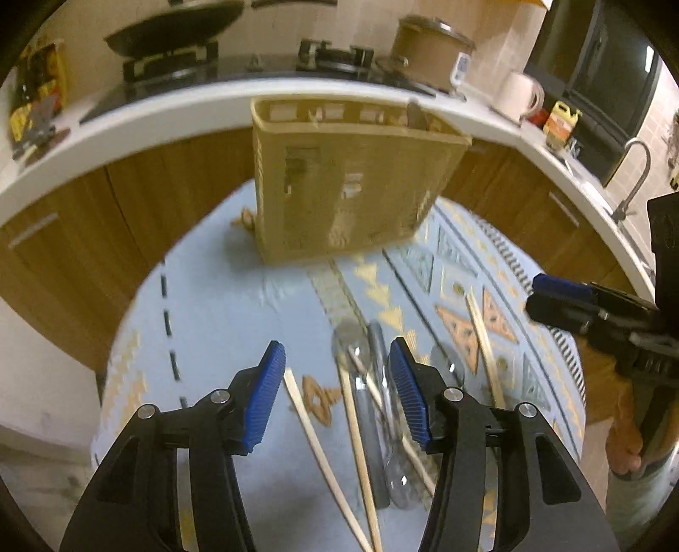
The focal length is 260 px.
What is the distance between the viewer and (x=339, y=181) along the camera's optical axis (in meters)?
0.187

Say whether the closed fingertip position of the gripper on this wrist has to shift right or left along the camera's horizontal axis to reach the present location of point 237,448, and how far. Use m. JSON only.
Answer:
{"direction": "left", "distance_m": 0.030}

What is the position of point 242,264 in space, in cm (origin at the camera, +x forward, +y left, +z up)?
(24.6, 9.5, 1.7)

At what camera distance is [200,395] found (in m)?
0.171

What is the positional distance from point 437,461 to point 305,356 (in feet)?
0.487

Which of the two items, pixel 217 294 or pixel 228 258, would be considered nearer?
pixel 217 294

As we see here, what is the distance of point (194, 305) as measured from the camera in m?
0.211

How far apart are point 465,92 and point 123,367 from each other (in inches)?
60.38

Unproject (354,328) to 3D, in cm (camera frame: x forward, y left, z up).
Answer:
(23.1, -1.3, -4.1)

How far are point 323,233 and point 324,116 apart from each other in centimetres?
10.9

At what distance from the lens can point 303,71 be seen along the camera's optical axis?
0.361 m

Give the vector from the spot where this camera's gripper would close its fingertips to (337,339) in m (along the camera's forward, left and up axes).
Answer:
(0.092, 0.001, -0.015)

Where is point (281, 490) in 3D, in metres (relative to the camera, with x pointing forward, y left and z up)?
(0.144, 0.043, -0.154)

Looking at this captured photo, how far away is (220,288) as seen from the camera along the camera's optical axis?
0.226m

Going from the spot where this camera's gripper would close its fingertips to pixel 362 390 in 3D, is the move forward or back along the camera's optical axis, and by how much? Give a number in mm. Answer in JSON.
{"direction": "forward", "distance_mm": 70}

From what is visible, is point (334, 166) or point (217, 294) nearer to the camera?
point (334, 166)

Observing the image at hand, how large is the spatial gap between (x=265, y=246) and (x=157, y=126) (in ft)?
0.738

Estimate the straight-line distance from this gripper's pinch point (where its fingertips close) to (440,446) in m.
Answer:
0.076

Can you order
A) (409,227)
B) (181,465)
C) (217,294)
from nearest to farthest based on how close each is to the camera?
(181,465)
(217,294)
(409,227)

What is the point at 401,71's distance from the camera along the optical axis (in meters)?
0.610

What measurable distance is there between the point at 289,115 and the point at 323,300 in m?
0.168

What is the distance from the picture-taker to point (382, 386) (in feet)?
0.673

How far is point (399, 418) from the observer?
192mm

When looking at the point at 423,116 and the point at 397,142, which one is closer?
the point at 397,142

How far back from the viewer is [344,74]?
405 millimetres

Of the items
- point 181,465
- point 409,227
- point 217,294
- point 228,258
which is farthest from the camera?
point 409,227

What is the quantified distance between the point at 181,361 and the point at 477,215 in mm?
1036
